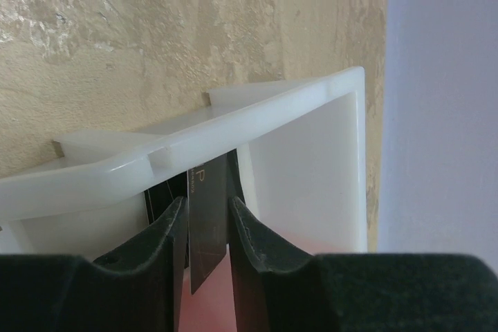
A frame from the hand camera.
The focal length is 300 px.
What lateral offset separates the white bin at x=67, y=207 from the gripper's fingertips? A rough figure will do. left 3 centimeters
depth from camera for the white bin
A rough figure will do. 7 centimeters
